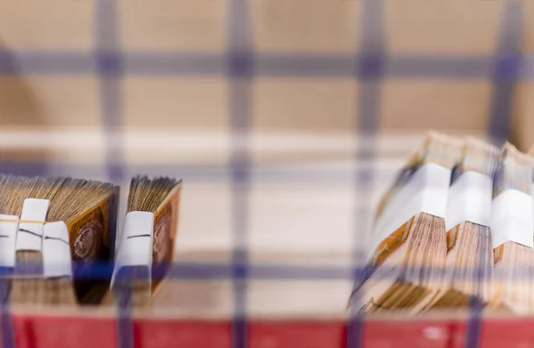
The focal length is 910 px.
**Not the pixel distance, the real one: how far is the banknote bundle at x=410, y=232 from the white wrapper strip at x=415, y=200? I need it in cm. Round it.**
5

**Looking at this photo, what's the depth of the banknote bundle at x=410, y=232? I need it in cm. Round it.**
62

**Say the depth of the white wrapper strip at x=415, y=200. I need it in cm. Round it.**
67

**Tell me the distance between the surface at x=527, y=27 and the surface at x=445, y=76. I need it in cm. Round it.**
8

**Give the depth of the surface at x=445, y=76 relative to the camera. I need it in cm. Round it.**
79

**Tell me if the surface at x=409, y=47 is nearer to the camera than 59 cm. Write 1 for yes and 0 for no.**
0

